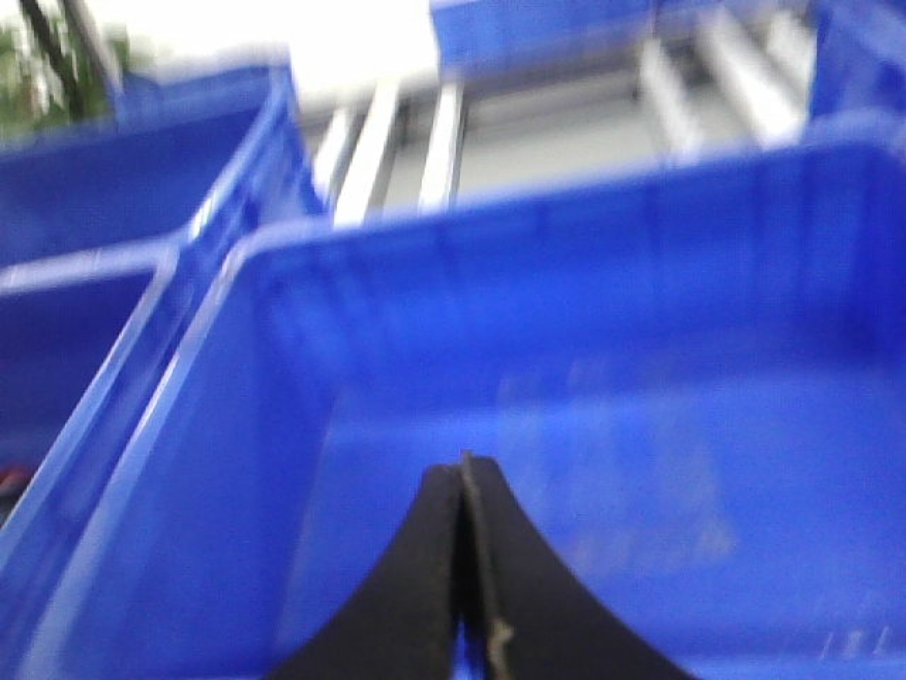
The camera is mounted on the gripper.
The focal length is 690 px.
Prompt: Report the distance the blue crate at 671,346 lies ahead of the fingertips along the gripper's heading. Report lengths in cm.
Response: 37.2 cm

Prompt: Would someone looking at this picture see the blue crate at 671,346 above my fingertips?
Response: Yes

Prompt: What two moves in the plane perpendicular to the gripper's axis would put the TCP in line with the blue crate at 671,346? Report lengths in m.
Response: Right by 0.162 m, then down by 0.123 m

